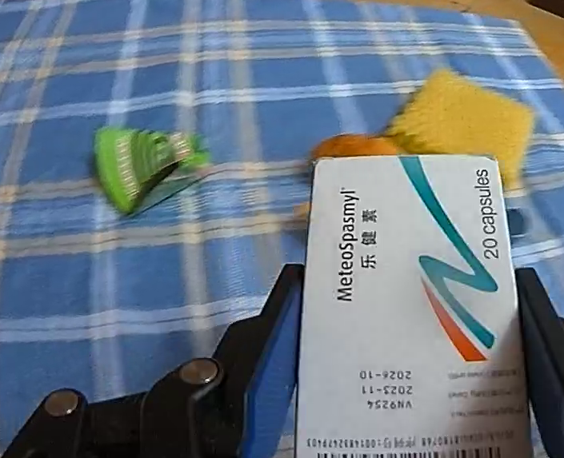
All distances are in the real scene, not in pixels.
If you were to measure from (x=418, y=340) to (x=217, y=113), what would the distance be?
0.236 meters

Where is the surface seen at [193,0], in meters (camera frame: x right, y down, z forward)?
(-0.085, -0.189, 0.386)

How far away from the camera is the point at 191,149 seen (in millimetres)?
278

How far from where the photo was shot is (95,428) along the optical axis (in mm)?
81

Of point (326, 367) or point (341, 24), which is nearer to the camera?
point (326, 367)

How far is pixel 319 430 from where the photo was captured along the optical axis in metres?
0.096

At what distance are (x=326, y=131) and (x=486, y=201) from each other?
7.76 inches

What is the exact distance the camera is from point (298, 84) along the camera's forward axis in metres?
0.327

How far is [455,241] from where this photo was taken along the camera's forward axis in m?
0.108

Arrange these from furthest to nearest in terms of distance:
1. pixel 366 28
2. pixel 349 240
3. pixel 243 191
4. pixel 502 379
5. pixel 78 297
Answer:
pixel 366 28 > pixel 243 191 > pixel 78 297 > pixel 349 240 > pixel 502 379

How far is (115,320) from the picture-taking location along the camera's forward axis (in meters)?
0.220

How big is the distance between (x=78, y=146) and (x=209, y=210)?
0.321ft

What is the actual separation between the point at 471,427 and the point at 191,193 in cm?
20.6

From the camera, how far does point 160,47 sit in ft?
1.132

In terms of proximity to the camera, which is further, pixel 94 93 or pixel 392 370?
pixel 94 93

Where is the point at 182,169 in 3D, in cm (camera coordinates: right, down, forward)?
(-5.5, -3.0, 26.5)

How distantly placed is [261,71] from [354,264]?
0.253 metres

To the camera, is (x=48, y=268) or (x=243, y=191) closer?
(x=48, y=268)

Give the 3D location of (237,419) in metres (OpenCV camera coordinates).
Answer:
(-0.009, 0.032, 0.079)

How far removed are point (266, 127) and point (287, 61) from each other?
0.236ft

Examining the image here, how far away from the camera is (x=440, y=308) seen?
0.102 m

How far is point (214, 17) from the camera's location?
373mm

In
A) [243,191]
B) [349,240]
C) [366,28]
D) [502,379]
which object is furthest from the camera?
[366,28]
